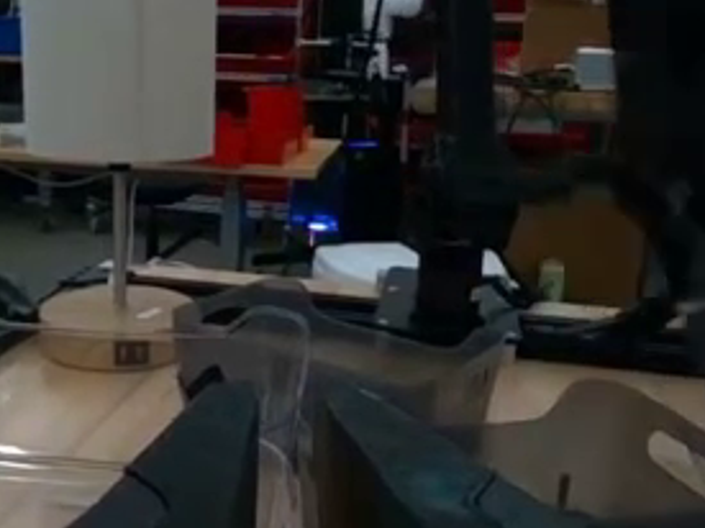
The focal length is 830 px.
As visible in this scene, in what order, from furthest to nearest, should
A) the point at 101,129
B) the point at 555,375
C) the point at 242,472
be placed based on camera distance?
1. the point at 555,375
2. the point at 101,129
3. the point at 242,472

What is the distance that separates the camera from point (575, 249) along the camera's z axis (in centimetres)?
244.2

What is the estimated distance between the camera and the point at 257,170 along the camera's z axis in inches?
95.72

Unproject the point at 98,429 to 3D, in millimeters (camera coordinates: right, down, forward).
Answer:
(-175, 114, 551)

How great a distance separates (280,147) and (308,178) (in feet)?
0.586

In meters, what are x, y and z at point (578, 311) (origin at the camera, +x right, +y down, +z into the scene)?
(0.224, 0.049, 0.887)

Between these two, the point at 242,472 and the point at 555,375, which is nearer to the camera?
the point at 242,472

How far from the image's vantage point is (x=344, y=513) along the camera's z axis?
8.9 centimetres

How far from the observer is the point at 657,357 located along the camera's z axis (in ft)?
2.484

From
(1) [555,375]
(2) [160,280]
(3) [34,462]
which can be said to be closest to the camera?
(3) [34,462]

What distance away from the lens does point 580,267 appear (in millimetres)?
2439

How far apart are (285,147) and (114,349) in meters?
1.983

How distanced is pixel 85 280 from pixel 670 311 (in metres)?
0.549

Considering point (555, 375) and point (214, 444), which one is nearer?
point (214, 444)

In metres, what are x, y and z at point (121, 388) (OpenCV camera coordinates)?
(-0.178, 0.096, 0.621)

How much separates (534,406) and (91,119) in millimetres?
411

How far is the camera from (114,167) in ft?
2.203

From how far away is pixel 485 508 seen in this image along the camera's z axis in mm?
71

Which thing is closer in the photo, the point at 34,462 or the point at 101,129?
the point at 34,462

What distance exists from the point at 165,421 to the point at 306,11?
3.284m

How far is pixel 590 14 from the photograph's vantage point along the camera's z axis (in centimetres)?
249.5

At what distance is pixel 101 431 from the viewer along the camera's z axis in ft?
1.796

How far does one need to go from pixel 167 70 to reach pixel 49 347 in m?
0.249
